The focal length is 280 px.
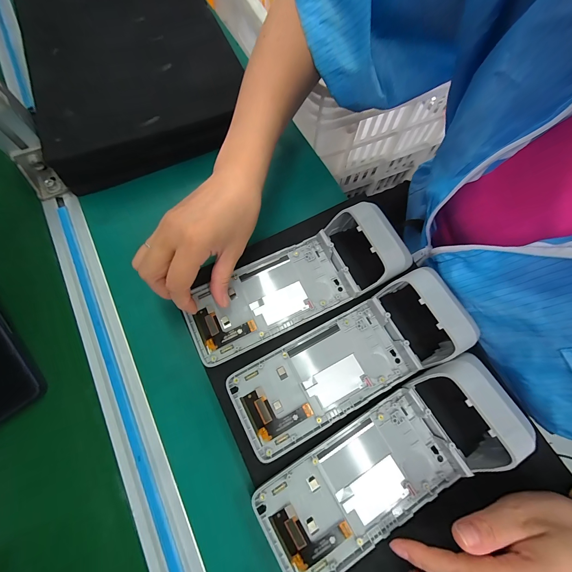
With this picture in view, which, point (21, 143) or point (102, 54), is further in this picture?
point (102, 54)

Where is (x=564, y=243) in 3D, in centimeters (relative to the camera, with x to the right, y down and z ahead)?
(16.6, -2.5, 16.5)

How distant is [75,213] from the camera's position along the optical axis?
33.7 cm

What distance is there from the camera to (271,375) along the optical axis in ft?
0.869

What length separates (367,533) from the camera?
224 millimetres

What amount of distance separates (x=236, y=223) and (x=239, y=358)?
0.419 ft

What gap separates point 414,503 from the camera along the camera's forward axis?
23.0 centimetres

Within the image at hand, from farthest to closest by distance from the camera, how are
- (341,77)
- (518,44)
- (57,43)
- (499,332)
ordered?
(57,43)
(341,77)
(499,332)
(518,44)

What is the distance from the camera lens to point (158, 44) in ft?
1.215

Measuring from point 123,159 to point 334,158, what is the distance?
296 mm

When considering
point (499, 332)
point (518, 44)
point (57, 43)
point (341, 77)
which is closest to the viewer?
point (518, 44)

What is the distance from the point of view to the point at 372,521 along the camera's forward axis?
0.747 feet

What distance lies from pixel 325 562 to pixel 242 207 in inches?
11.61

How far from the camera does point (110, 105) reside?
335 millimetres

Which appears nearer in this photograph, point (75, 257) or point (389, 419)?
point (389, 419)

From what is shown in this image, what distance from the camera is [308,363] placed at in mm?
270

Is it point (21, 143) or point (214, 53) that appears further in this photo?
point (214, 53)

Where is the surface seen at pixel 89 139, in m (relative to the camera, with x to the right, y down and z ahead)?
(-0.219, -0.163, 0.309)

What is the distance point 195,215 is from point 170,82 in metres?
0.239

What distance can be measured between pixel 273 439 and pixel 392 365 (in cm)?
13.1

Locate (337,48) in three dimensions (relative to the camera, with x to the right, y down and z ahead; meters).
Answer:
(0.047, -0.217, 0.253)

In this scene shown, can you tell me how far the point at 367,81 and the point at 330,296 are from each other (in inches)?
8.63

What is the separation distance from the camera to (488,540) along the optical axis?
7.30 inches
